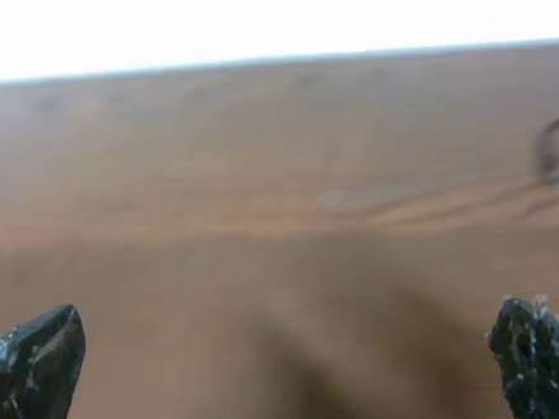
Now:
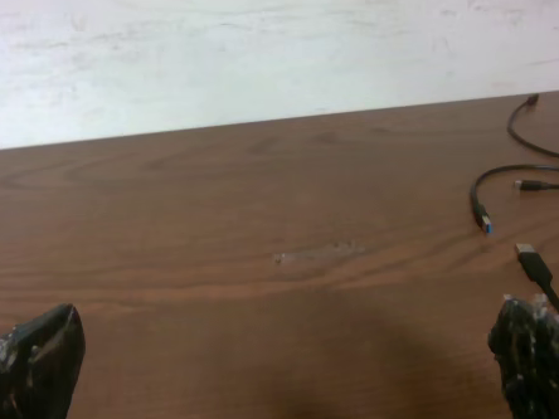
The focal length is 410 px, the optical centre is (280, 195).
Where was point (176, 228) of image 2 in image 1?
[218, 159]
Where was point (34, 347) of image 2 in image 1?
on the gripper
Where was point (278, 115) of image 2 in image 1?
[327, 47]
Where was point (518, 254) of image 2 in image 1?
out of view
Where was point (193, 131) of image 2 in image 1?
[234, 61]
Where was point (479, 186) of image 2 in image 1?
[552, 133]
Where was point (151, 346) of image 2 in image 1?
[193, 276]
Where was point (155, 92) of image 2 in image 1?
[196, 16]
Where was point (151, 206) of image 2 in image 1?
[191, 136]
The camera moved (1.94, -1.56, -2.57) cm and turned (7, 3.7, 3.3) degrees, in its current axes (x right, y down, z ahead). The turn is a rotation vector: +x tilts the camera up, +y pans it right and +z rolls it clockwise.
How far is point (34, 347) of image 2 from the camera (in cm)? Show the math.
In image 1: it moves with the camera, so can't triangulate
Depth: about 7.5 cm
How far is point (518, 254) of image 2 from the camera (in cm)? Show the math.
In image 1: out of view, so can't triangulate
Depth: about 33.9 cm
